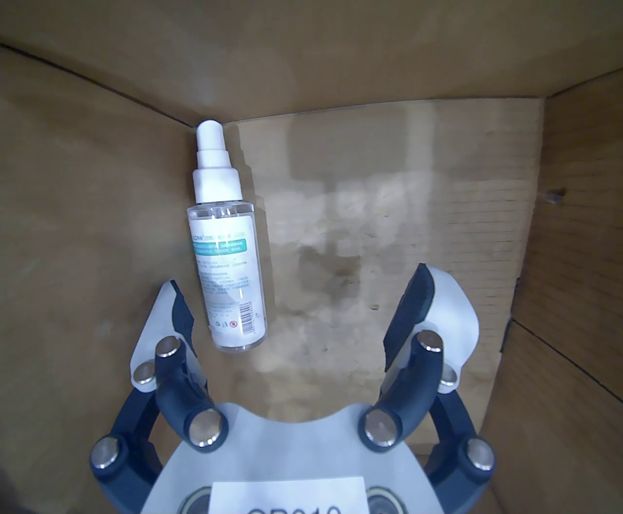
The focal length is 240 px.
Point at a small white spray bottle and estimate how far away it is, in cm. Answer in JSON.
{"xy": [221, 222], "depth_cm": 14.0}
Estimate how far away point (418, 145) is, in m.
0.146
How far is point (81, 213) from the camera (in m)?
0.089
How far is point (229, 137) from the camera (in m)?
0.160
